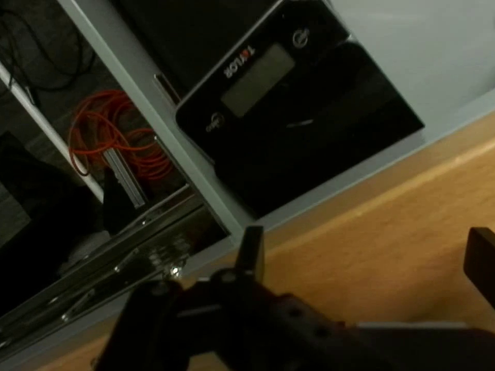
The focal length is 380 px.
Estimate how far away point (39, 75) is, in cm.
120.0
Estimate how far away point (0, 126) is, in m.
1.302
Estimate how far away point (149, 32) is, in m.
0.294
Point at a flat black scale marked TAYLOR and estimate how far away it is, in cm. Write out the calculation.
Position in the image: (293, 102)
Endpoints: (215, 172), (366, 53)
Apparent span = √((366 − 215)² + (172 − 53)²) = 192 px
True span ≈ 15.1 cm
Depth = focal length × true span / apparent span = 380 × 15.1 / 192 = 29.9 cm
